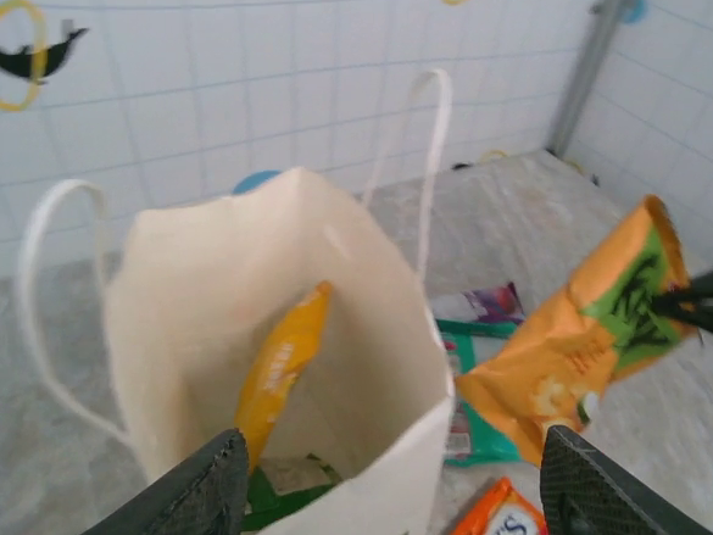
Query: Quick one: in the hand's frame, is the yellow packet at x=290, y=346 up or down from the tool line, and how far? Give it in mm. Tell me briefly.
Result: You'd move 99 mm down.
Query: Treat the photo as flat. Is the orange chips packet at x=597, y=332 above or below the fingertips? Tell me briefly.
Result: In the photo, the orange chips packet at x=597, y=332 is above the fingertips.
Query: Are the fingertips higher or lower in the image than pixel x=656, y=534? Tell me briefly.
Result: In the image, the fingertips appear higher than pixel x=656, y=534.
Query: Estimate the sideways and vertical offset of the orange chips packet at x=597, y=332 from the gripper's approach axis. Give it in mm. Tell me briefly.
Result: The gripper should go 134 mm right and 94 mm down.
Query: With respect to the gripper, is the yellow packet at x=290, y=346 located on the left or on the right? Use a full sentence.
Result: Relative to the end effector, the yellow packet at x=290, y=346 falls on the left.
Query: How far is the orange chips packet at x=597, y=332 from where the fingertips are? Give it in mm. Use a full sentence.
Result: The straight-line distance between the gripper tips and the orange chips packet at x=597, y=332 is 253 mm.
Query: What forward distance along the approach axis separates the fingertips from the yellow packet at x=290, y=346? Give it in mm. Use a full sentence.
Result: In the pointing direction, the distance still to close between the jaws and the yellow packet at x=290, y=346 is 182 mm.
